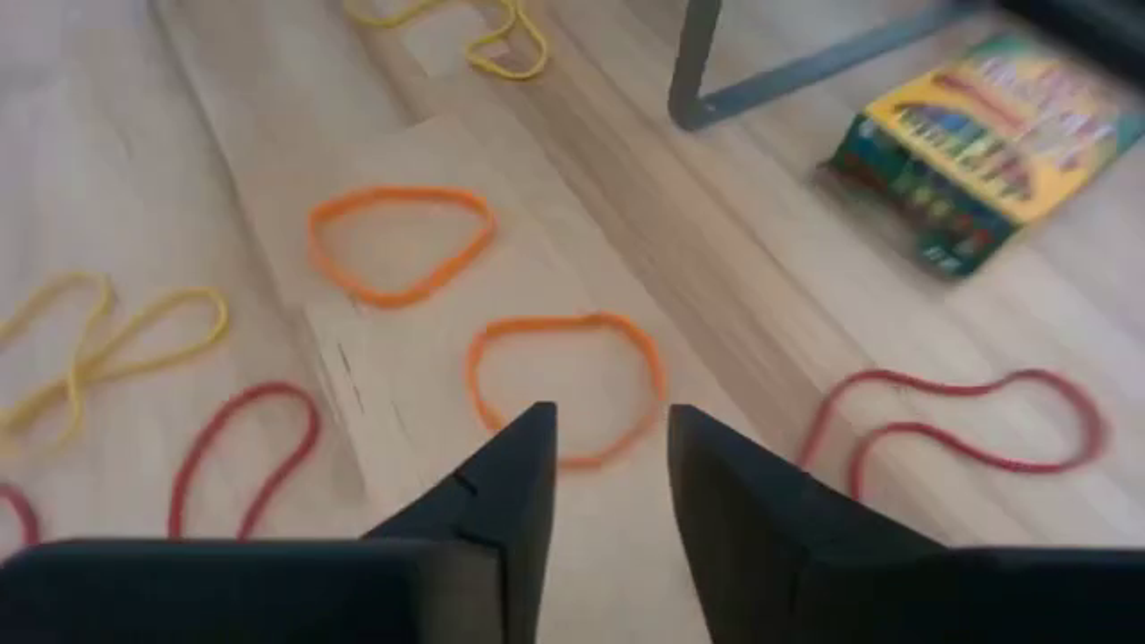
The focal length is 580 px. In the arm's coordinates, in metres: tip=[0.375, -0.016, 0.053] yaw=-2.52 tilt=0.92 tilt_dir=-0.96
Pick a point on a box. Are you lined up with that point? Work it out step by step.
Box: pixel (988, 140)
Where the gripper would land if lowered straight down: (599, 513)
Offset right in the picture ≈ 0.147 m
Offset up in the picture ≈ 0.132 m
Picture right, in the arm's axes = (cos(yaw), sin(yaw)) = (cos(-2.52), sin(-2.52)) = (-0.813, -0.582)
Picture up, in the arm's axes = (-sin(yaw), cos(yaw)) = (0.582, -0.813)
Move = offset right * picture right + offset up * picture up = 0.147 * (-0.813, -0.582) + 0.132 * (0.582, -0.813) = (-0.043, -0.193) m
New position = tip + move = (0.375, -0.016) + (-0.043, -0.193) = (0.332, -0.209) m
Distance to move = sqrt((-0.043)^2 + (-0.193)^2) = 0.198 m
Lined up (within 0.02 m)? 0.198 >= 0.02, so no
